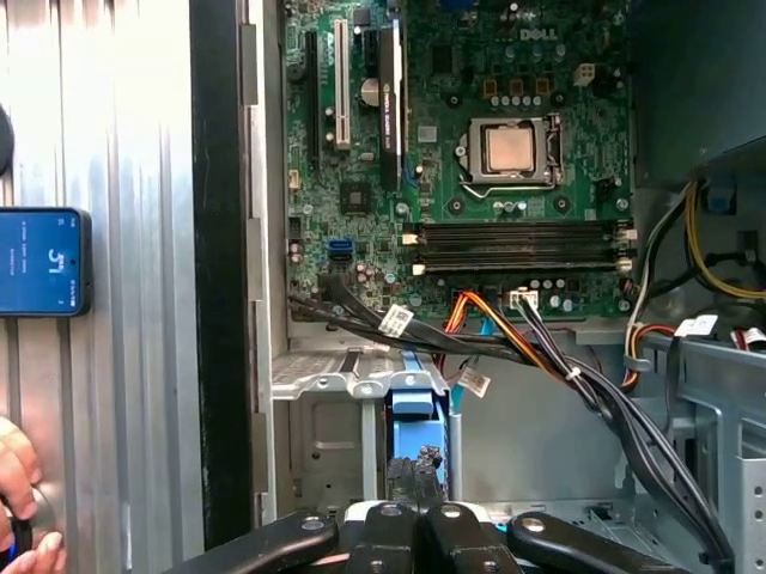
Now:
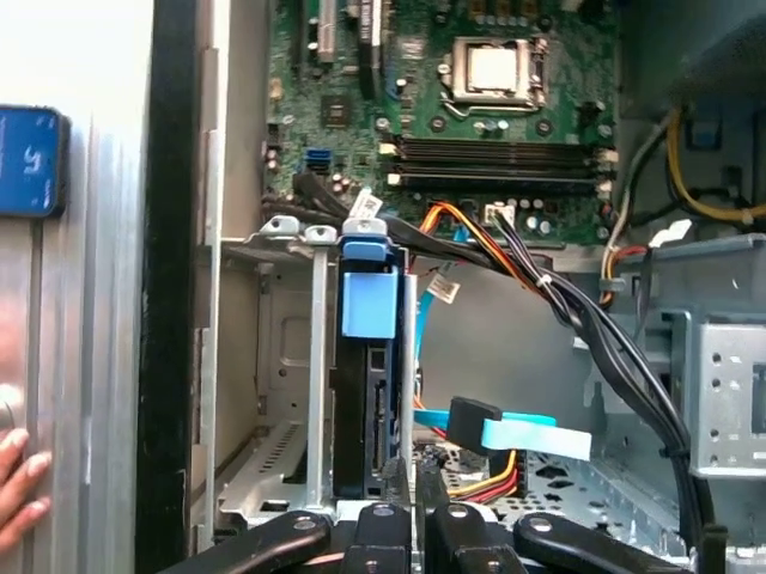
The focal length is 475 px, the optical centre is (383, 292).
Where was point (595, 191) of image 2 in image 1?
[615, 268]
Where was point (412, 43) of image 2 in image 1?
[427, 126]
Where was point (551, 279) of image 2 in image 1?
[579, 370]
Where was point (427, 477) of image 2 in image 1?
on the gripper
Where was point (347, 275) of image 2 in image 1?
[396, 426]
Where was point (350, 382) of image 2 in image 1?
hidden
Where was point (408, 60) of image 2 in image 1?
[424, 143]
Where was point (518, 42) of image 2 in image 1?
[533, 121]
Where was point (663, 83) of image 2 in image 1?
[681, 167]
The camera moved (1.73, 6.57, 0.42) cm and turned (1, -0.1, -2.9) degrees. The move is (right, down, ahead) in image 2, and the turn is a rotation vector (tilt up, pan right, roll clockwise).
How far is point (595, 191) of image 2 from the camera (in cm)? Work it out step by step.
Same point in image 1: (615, 268)
Lens distortion: small
Without the rotation = (615, 268) rotated by (-1, 0.1, 2.9) degrees = (617, 288)
Shift in y = 288 - 191 = 97 px
Pixels from centre = 288 - 292 = -4 px
Depth = (focal length · move down - pixels from centre · move ahead) / shift = (475 · 6.57 - (-4) · 0.42) / 97 = (3120.75 - (-1.68)) / 97 = 3122.43 / 97 = 32.2 cm
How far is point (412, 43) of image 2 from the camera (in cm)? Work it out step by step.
Same point in image 1: (427, 126)
Lens distortion: small
Without the rotation = (427, 126) rotated by (-1, 0.1, 2.9) degrees = (436, 138)
Shift in y = 138 - 43 = 95 px
Pixels from centre = 138 - 292 = -154 px
Depth = (focal length · move down - pixels from centre · move ahead) / shift = (475 · 6.57 - (-154) · 0.42) / 95 = (3120.75 - (-64.68)) / 95 = 3185.43 / 95 = 33.5 cm
